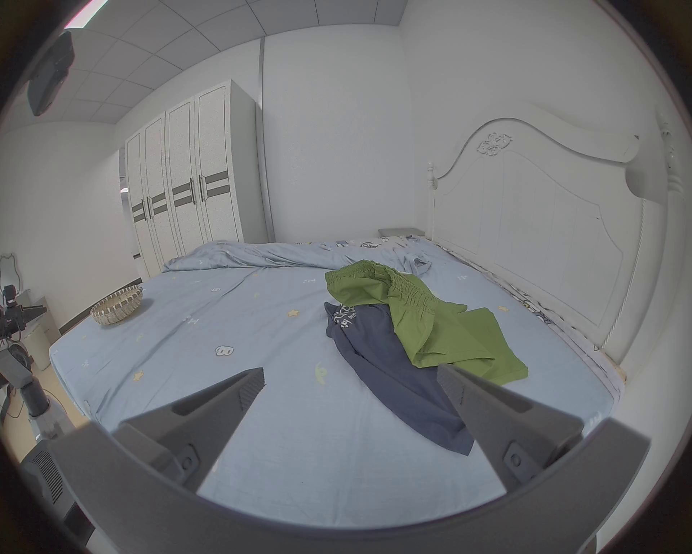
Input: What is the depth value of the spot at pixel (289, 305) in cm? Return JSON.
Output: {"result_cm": 55.3}
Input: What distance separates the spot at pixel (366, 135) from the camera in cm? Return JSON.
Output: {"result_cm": 157.6}
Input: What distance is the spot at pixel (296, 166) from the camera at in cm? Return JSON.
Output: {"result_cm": 170.6}
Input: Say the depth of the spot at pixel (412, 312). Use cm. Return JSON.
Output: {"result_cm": 35.8}
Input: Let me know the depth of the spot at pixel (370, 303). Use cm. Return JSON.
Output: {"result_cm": 45.6}
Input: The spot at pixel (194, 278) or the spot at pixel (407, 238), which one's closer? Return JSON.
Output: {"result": "spot at pixel (194, 278)"}
